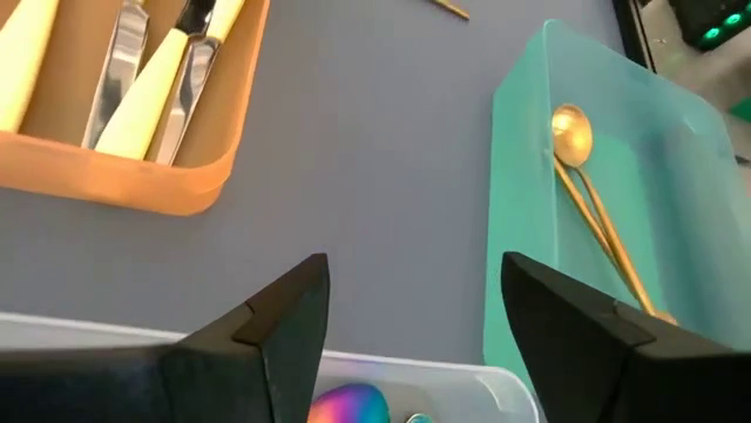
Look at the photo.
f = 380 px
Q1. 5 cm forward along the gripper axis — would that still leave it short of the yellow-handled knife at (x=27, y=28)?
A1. Yes

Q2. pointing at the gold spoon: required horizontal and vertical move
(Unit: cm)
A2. The alignment correction needed for the gold spoon in the gripper's frame is 15.4 cm right and 0.9 cm up.

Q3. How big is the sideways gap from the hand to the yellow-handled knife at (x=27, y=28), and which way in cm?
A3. Lining my fingers up with the yellow-handled knife at (x=27, y=28) takes a sideways move of 18.6 cm left.

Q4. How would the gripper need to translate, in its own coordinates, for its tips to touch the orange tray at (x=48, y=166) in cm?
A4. Relative to the gripper's fingertips, the orange tray is positioned 13.4 cm left, 2.2 cm up and 4.3 cm forward.

